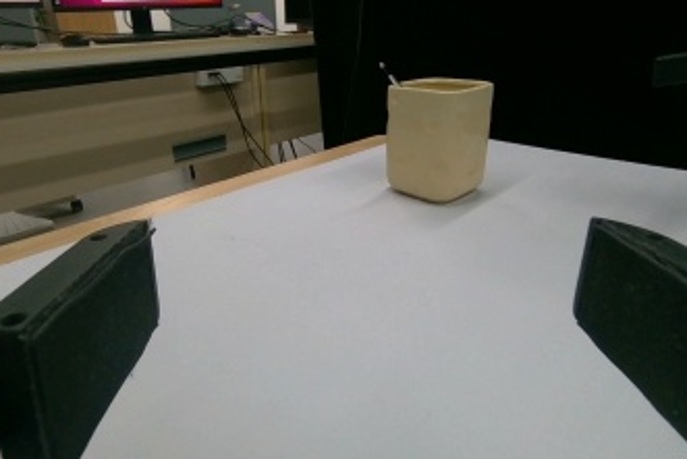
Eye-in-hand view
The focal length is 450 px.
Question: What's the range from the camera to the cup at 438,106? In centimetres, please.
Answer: I'd say 40.1 centimetres.

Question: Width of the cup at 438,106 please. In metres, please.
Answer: Somewhere near 0.095 metres.

